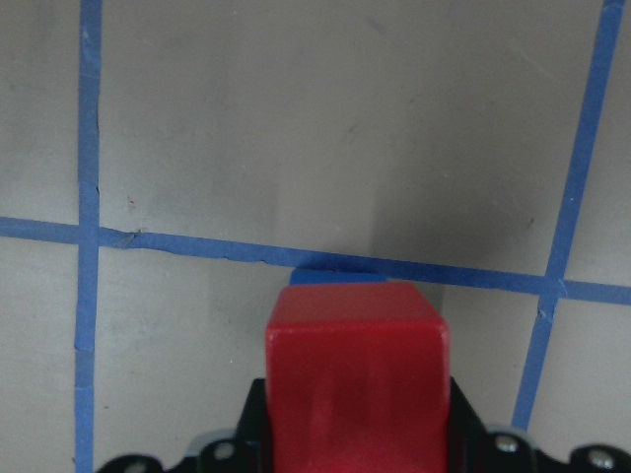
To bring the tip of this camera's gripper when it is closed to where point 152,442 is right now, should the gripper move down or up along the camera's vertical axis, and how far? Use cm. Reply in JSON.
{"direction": "down", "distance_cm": 5.7}

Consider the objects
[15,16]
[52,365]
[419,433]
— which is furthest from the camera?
[52,365]

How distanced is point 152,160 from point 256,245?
0.215 feet

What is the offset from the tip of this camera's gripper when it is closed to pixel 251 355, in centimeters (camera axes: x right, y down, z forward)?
(-4.7, 0.6, 8.4)

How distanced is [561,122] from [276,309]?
16.9 cm

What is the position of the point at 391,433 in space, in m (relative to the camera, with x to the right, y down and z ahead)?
(0.021, 0.056, 0.130)

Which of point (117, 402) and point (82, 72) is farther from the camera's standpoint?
point (117, 402)

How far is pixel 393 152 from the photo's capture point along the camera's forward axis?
0.731ft

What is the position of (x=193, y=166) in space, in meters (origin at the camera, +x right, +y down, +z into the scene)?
(-0.060, -0.034, 0.223)

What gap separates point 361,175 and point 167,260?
0.107 metres

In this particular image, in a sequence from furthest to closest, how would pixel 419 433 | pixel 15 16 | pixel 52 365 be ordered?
pixel 52 365
pixel 15 16
pixel 419 433

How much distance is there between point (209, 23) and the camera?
210 mm

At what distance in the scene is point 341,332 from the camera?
130mm

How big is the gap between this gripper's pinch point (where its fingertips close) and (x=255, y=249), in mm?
98

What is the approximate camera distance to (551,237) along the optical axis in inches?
9.16

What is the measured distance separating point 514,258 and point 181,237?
0.554 feet

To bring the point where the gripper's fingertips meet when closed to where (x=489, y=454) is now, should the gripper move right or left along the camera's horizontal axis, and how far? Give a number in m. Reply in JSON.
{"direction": "right", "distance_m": 0.028}

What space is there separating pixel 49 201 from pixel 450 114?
0.656 feet

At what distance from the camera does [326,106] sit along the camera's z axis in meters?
0.218

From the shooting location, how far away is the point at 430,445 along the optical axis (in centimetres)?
12.9

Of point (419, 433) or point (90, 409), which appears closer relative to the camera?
point (419, 433)

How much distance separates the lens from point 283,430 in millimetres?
130

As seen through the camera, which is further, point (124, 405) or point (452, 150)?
point (124, 405)

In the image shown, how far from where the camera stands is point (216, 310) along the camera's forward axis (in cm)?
23.9

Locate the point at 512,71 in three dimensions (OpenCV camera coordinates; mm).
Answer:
(92, -78, 216)

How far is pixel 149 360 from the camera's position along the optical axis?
244mm

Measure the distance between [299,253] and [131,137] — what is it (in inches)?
3.88
